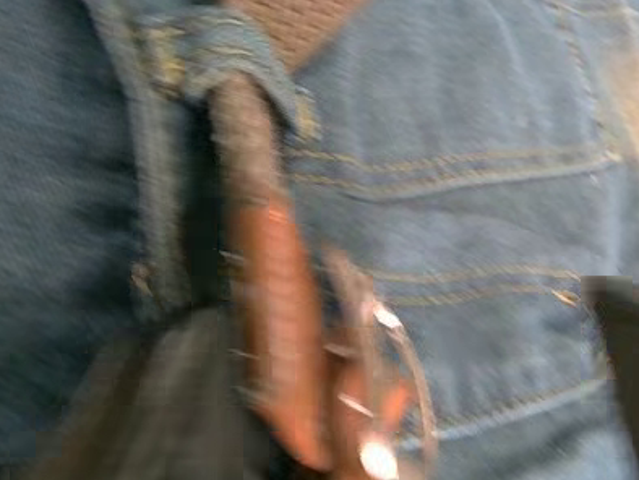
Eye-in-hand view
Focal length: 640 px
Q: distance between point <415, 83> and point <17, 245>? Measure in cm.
Around 13.2 cm.
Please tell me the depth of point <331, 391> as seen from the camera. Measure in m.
Around 0.104 m.
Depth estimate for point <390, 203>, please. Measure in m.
Around 0.172 m.
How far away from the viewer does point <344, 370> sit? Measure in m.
Around 0.105 m.
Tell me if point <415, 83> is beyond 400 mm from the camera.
No.
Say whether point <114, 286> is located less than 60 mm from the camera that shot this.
No.
